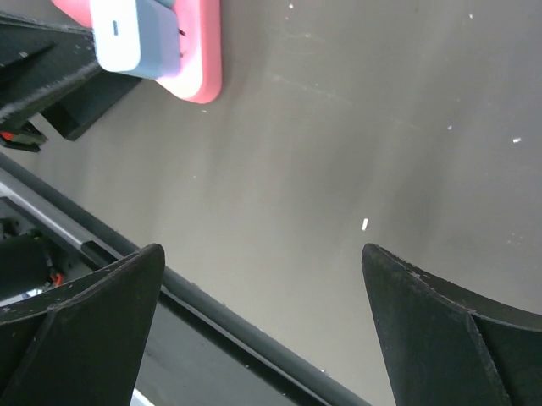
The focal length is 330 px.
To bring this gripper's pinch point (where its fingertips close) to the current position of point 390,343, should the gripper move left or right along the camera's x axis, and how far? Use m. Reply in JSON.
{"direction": "right", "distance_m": 0.046}

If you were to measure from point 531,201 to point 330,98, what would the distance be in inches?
4.80

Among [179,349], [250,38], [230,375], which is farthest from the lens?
[179,349]

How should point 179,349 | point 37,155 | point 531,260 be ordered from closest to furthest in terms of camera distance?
1. point 531,260
2. point 179,349
3. point 37,155

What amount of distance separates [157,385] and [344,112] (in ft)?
1.03

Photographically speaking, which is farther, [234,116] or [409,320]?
[234,116]

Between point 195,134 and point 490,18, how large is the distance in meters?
0.20

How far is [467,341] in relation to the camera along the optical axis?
72mm

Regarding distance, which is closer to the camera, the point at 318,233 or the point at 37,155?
the point at 318,233

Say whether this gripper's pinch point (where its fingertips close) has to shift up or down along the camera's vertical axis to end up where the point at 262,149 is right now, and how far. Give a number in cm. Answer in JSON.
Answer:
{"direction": "up", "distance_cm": 6.0}

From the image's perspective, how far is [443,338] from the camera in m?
0.08

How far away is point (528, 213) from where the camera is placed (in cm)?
17.0

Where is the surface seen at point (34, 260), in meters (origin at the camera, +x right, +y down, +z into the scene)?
(-0.249, 0.057, 0.346)

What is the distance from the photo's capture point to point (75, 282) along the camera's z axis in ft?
0.32

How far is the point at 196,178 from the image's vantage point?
266 millimetres

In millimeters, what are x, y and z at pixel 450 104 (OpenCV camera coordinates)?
(96, -55, 177)

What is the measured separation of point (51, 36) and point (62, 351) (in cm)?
19.3

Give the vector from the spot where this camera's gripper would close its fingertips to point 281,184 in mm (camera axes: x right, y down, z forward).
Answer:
(11, -35, 83)

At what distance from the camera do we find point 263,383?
27.1 centimetres

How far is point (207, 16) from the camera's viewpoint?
21.0cm

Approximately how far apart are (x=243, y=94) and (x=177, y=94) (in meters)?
0.04

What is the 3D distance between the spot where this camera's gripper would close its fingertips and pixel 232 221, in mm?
112

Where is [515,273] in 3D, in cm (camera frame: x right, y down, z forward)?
(13.2, 3.7, 17.7)

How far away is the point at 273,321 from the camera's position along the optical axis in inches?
10.14

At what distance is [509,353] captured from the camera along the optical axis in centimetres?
6.0

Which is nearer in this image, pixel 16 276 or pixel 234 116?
pixel 234 116
